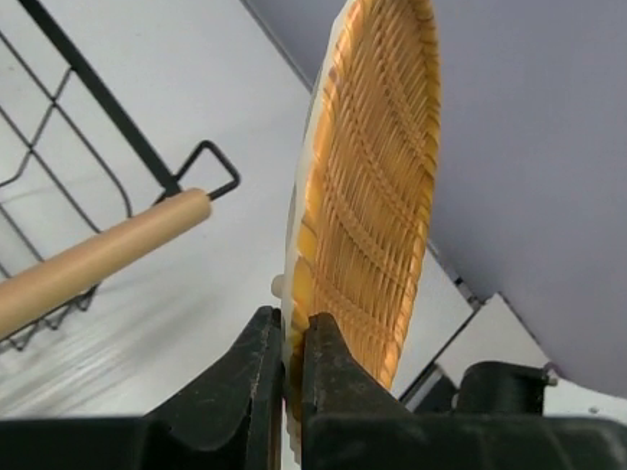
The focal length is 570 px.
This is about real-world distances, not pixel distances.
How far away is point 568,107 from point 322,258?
584 mm

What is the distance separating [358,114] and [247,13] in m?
0.678

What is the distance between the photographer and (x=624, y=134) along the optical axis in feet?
2.015

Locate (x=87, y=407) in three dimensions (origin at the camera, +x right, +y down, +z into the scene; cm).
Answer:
(-16.0, 12.2, 39.4)

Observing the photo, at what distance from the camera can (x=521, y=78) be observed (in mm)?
658

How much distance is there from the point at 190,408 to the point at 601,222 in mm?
678

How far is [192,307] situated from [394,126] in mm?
341

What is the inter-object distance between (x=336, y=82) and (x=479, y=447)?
11.3cm

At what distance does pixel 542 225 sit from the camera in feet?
2.287

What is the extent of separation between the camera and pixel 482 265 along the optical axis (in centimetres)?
76.1

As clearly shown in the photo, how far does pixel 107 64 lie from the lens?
57.5 centimetres

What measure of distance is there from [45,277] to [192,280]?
27.9 cm

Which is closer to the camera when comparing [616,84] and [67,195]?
[67,195]

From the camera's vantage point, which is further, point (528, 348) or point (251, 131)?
point (528, 348)

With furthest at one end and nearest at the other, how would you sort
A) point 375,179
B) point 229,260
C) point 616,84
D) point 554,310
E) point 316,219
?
point 554,310 > point 616,84 > point 229,260 > point 375,179 > point 316,219

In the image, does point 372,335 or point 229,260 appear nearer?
point 372,335

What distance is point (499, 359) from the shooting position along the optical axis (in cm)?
68.5

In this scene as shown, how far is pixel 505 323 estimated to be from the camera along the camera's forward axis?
2.403 feet

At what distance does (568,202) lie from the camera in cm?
67.0

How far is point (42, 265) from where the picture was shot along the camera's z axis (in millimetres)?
228

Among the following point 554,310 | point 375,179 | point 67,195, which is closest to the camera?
point 375,179

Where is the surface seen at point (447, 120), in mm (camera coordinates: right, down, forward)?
(172, -146, 724)

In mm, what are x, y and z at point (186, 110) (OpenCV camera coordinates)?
(-135, -132, 608)
